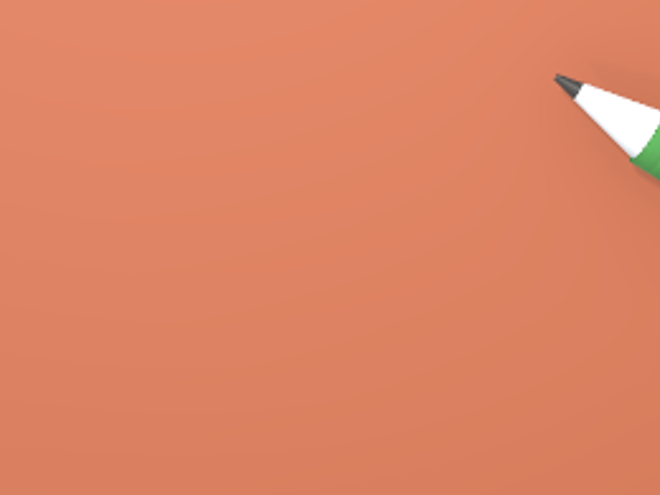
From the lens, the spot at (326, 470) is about 32.7 cm away.
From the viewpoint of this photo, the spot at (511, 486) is 32.3 cm away.
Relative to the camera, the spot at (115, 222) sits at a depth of 32.2 cm.
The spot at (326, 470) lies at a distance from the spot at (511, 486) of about 5.0 cm.
